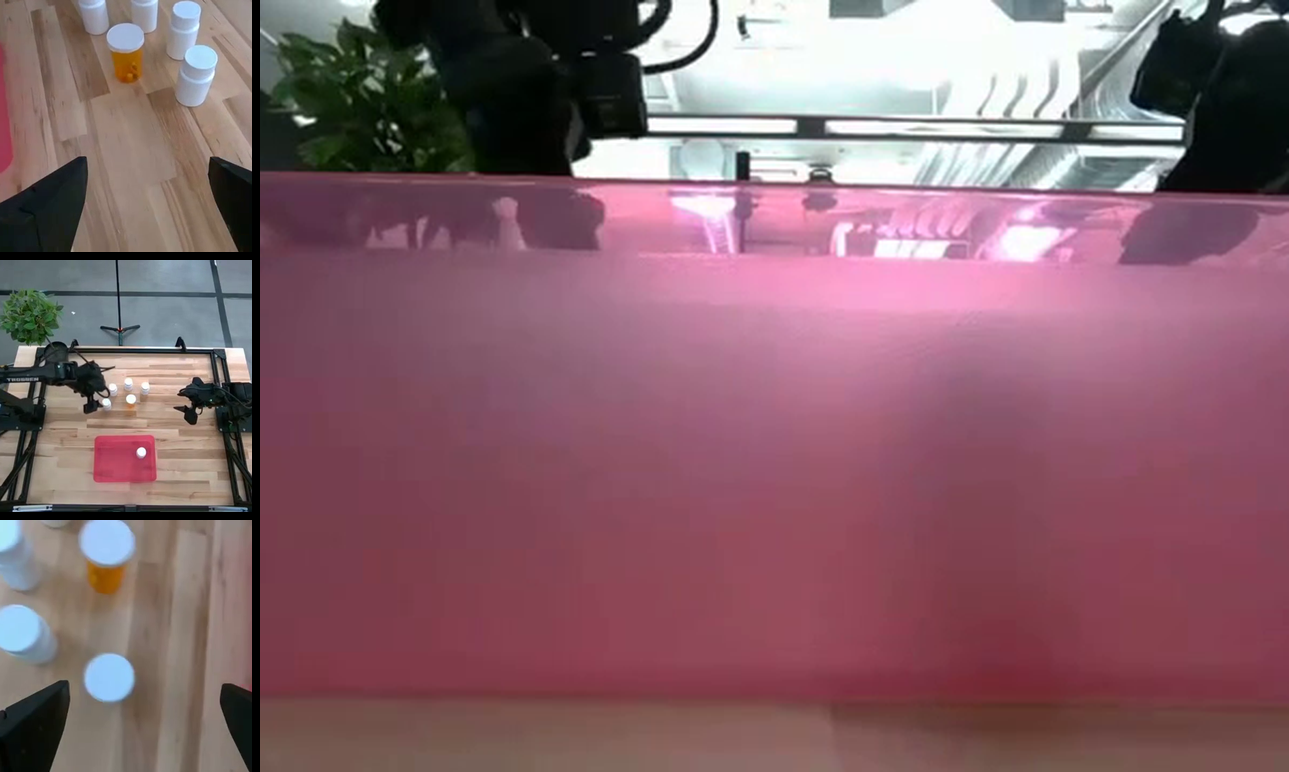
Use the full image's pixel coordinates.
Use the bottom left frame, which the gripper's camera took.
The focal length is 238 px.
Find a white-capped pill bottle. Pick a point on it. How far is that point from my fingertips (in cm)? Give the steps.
Where the fingertips would meet: pixel (149, 696), depth ~ 11.0 cm
White-capped pill bottle: pixel (109, 677), depth ~ 17.5 cm
Ahead = object depth - fingertip depth = 17.5 - 11.0 = 6.5 cm
Right of the fingertips ~ -2.4 cm
Down from the fingertips ~ -0.2 cm
Total distance = sqrt(ahead**2 + right**2 + down**2) = sqrt(6.5**2 + (-2.4)**2 + (-0.2)**2) = 6.9 cm
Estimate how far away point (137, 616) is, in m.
0.258
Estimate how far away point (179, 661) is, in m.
0.256
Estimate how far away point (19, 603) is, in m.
0.245
